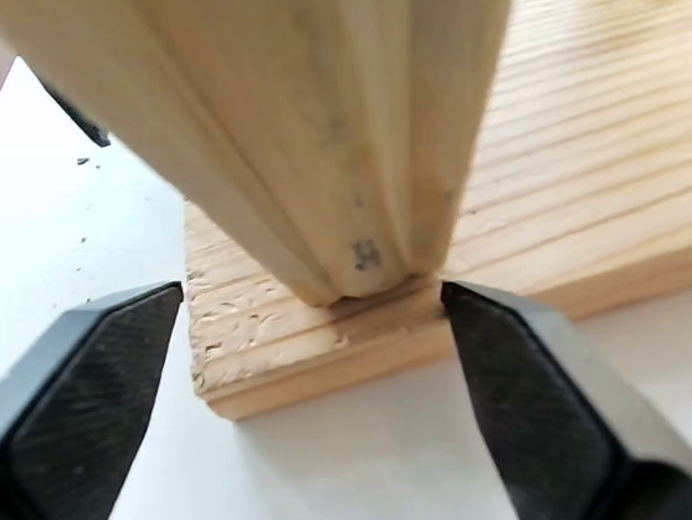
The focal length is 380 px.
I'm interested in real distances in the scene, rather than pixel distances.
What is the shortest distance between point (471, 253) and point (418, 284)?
18 millimetres

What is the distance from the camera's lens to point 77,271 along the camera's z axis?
0.144 metres

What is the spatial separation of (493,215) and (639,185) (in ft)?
0.138

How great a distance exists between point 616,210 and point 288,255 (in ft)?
0.308

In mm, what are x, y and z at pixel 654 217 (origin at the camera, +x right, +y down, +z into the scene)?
(84, -12, 108)

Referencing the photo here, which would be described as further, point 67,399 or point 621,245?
point 621,245

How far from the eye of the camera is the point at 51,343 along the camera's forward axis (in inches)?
2.36

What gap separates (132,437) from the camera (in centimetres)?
7.0

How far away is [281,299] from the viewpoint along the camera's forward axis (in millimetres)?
105

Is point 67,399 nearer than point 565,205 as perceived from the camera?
Yes

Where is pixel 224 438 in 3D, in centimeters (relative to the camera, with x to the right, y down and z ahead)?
(-3.4, 5.0, 10.2)

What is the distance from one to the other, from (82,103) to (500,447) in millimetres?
87

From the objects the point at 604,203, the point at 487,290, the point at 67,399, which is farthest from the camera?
the point at 604,203

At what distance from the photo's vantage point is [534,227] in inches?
4.31

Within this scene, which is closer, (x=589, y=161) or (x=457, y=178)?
(x=457, y=178)

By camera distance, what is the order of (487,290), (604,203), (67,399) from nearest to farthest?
(67,399), (487,290), (604,203)

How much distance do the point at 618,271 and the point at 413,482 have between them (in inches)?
2.95

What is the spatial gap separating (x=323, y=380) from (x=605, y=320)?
0.267 ft

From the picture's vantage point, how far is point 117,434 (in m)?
0.066

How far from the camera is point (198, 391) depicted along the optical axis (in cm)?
9.2

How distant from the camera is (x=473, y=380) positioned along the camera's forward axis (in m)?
0.083

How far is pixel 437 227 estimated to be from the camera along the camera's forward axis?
8.7 cm

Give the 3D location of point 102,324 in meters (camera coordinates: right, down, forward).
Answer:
(-0.043, 0.011, 0.065)
